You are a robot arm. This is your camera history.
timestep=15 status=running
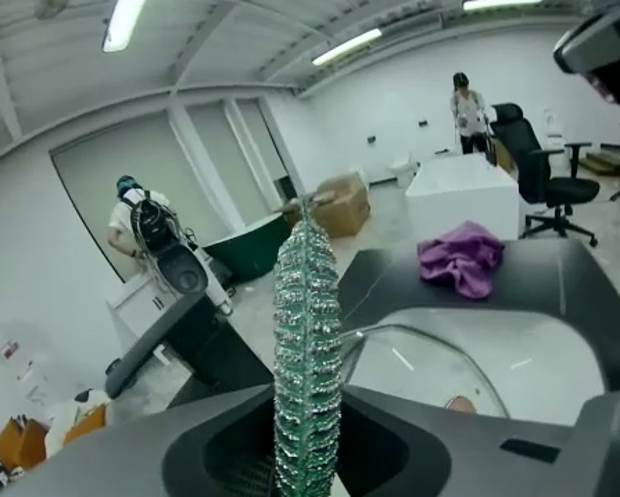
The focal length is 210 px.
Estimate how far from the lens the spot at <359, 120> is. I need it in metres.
4.40 metres
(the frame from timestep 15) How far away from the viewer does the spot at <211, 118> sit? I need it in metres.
2.93 metres
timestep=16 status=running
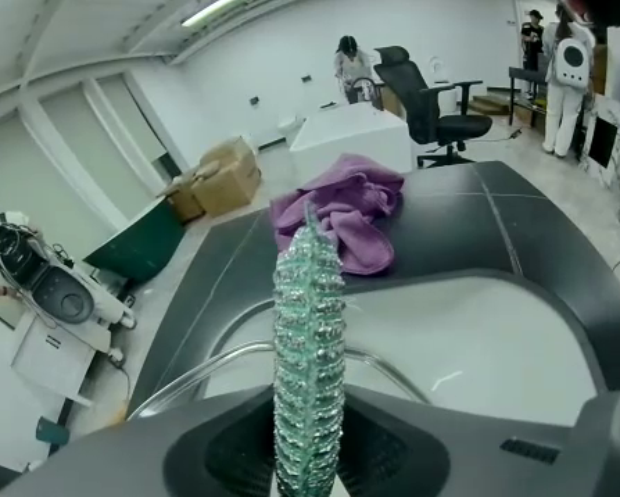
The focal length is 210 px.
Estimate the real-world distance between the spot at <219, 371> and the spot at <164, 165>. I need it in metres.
4.39 metres
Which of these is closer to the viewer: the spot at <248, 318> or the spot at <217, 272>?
the spot at <248, 318>
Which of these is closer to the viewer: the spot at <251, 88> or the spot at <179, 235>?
the spot at <179, 235>
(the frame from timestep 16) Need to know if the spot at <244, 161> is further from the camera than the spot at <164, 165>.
no
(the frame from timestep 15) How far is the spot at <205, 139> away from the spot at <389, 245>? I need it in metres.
2.93 metres
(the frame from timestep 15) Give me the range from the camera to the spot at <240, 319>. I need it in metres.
1.89 metres
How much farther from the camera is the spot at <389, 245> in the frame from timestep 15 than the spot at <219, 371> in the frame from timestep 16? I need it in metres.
2.05 metres
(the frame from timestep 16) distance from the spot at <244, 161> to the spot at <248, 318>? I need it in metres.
2.74 metres
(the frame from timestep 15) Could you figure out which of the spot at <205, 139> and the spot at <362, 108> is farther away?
the spot at <362, 108>
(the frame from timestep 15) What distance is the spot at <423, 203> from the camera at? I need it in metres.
1.40 metres
